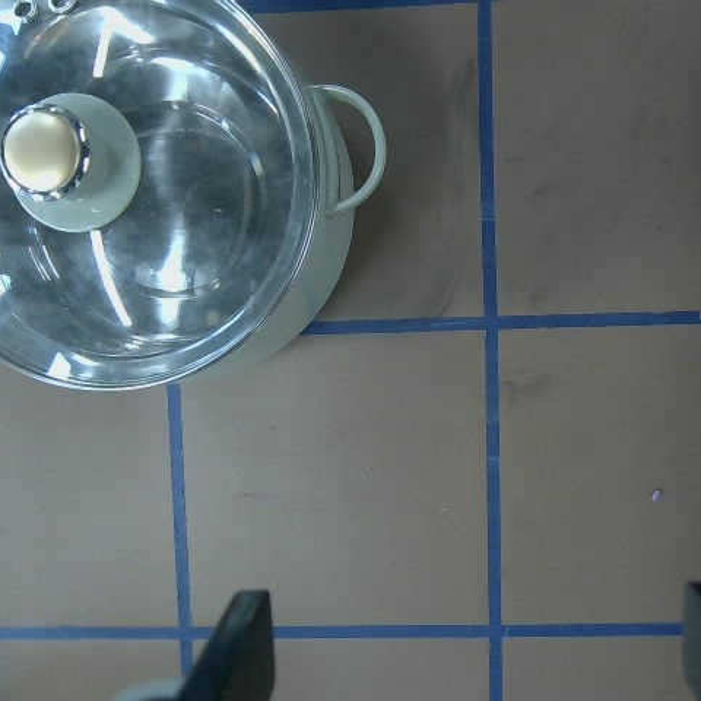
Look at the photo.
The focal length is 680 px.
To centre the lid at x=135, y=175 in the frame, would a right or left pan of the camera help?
left
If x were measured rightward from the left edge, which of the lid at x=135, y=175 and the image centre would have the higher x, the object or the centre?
the centre
